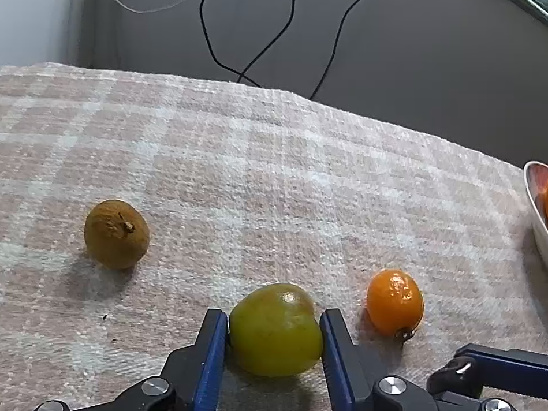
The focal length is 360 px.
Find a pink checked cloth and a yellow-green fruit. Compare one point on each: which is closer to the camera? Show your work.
Pink checked cloth: at (222, 167), depth ≈ 18.7 cm
Yellow-green fruit: at (276, 339), depth ≈ 10.6 cm
Depths: 10.6 < 18.7
Closer to the camera: yellow-green fruit
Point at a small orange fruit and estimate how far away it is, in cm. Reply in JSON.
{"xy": [393, 302], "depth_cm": 13.4}
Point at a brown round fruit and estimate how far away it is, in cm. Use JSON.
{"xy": [115, 235], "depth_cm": 12.1}
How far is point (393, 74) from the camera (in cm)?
52.4
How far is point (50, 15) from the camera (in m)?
0.29
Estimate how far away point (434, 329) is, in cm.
15.2
